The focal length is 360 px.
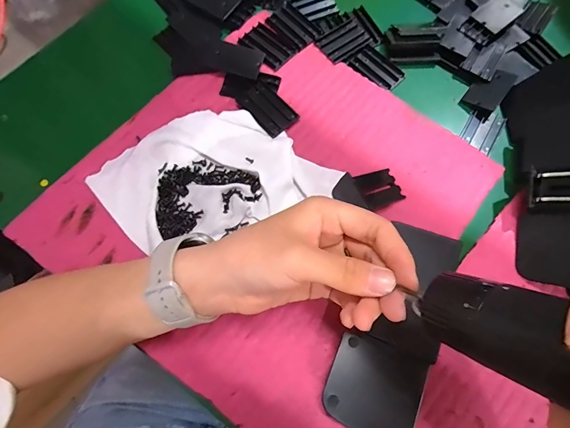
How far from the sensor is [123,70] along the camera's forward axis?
1.662 ft

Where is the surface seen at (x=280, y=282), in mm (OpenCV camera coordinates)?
(-2, 39, 204)

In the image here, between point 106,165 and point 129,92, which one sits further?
point 129,92

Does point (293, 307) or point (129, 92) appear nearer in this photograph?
point (293, 307)

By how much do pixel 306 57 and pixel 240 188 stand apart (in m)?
0.163

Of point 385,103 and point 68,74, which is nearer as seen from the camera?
point 385,103

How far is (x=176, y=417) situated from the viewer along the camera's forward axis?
1.480 ft

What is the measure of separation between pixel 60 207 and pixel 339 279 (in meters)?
0.265

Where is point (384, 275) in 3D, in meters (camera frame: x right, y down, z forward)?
(0.057, 0.035, 0.199)

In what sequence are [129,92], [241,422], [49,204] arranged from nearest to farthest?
[241,422] → [49,204] → [129,92]

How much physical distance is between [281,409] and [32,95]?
1.381 feet

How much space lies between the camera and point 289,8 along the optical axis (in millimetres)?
392

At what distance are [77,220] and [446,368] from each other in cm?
33.4

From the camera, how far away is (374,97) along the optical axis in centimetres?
36.4

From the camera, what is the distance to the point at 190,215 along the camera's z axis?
12.73 inches

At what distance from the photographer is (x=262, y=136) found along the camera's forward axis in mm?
342

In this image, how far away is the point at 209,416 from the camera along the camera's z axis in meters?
0.453

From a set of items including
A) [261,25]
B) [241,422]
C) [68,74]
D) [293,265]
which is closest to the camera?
[293,265]

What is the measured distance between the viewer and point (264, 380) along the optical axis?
0.283 meters

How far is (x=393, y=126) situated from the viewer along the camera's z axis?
353mm

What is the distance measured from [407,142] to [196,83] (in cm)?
21.7

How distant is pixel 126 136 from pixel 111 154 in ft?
0.072

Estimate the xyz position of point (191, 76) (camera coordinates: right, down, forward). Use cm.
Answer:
(-9.2, -13.7, 36.9)
